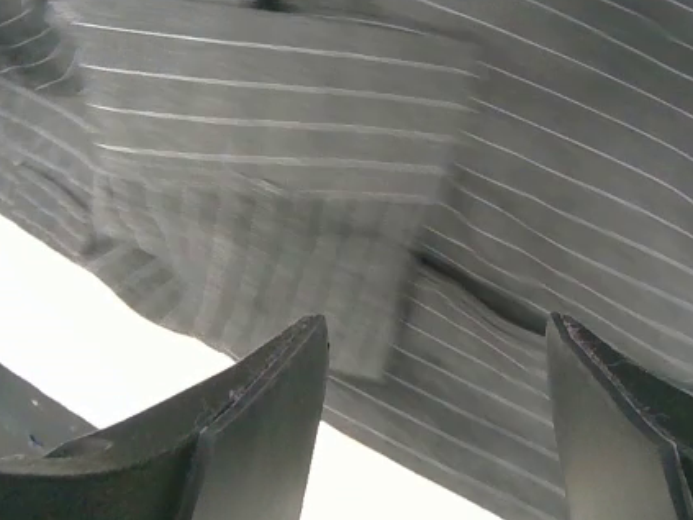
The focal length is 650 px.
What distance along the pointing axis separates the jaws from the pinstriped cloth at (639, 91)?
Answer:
87 millimetres
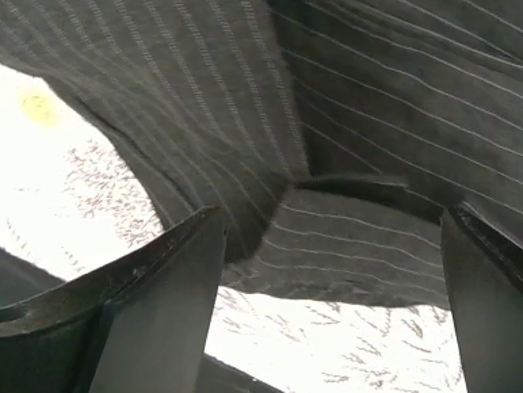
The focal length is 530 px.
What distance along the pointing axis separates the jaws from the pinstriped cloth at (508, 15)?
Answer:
78 millimetres
